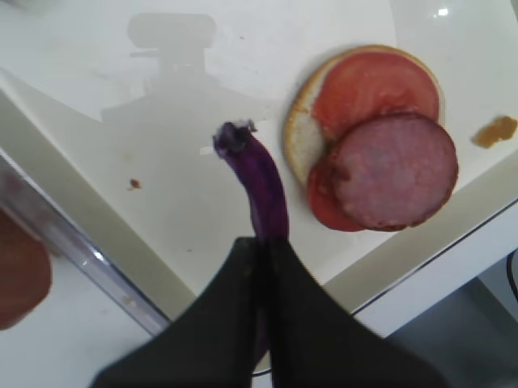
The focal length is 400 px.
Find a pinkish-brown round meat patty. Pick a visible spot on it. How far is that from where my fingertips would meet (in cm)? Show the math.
Where the fingertips would meet: pixel (263, 266), depth: about 12.1 cm
Pinkish-brown round meat patty: pixel (394, 166), depth: about 19.0 cm
Ahead = object depth - fingertip depth = 19.0 - 12.1 = 6.9 cm
Right of the fingertips: about 6.3 cm
Down from the fingertips: about -3.2 cm
Distance = sqrt(ahead^2 + right^2 + down^2) = sqrt(6.9^2 + 6.3^2 + (-3.2)^2) = 9.9 cm
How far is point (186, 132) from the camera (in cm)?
20.1
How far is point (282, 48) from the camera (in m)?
0.196
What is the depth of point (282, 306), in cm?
7.9
